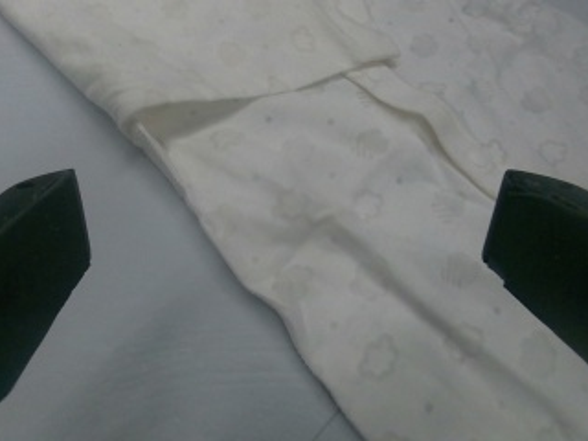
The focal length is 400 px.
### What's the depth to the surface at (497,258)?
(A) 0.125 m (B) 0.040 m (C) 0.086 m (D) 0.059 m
C

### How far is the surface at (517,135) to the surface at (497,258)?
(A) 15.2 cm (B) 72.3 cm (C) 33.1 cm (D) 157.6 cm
A

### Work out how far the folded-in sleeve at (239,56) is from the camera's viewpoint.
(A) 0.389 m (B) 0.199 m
B

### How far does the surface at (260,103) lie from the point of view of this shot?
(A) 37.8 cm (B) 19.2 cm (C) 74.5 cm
B

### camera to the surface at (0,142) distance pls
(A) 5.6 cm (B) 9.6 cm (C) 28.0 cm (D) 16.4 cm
D

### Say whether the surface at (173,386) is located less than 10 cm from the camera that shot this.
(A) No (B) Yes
A

